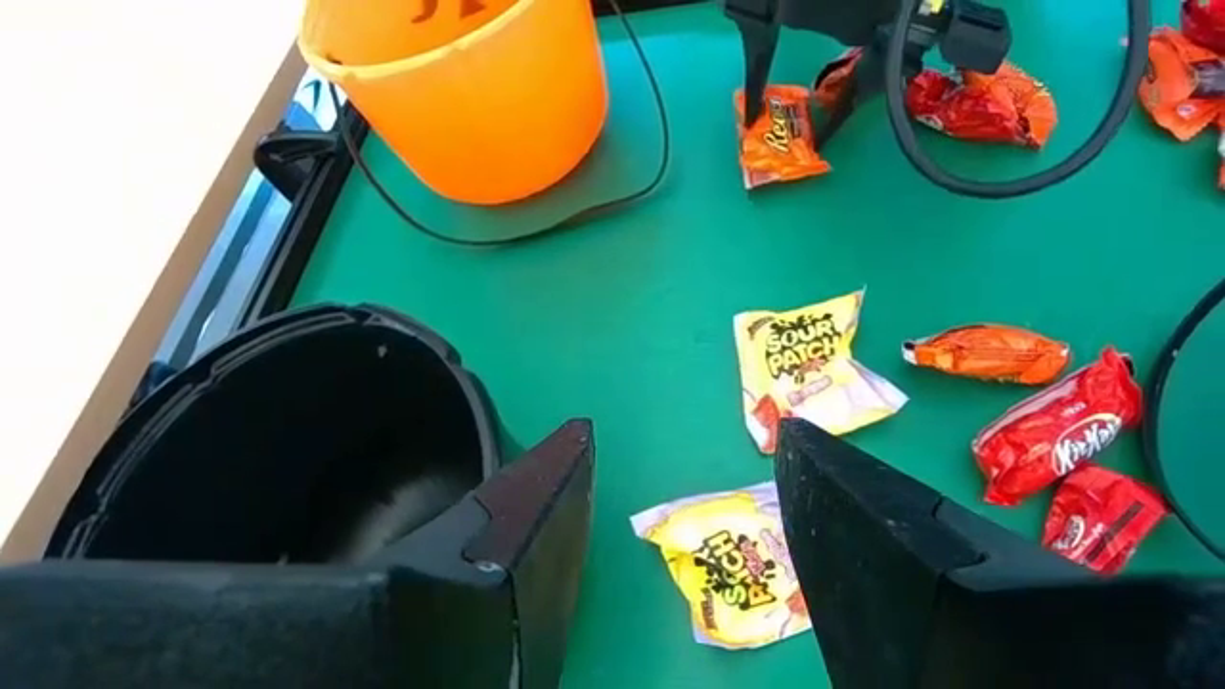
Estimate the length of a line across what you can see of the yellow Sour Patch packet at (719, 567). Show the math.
Physical size ~ 6.5 cm
Edge pixels: (700, 495), (741, 649)
Size in the image = sqrt((741 - 700)**2 + (649 - 495)**2) = 159 px
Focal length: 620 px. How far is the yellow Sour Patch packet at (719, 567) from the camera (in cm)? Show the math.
Distance = focal length * physical size / size in the image = 620 * 6.5 / 159 = 25.3 cm
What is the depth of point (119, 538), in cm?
23.5
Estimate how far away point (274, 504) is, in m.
0.290
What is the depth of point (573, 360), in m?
0.360
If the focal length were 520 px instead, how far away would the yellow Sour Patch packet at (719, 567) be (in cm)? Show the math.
Distance = focal length * physical size / size in the image = 520 * 6.5 / 159 = 21.3 cm
